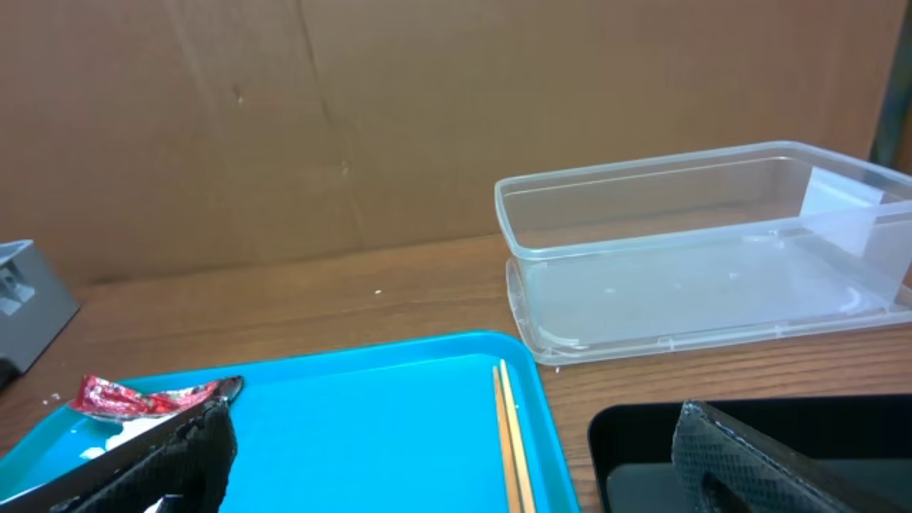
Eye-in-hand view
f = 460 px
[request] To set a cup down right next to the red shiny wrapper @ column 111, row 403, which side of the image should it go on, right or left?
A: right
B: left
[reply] B
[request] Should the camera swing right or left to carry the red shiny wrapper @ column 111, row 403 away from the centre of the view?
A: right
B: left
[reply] A
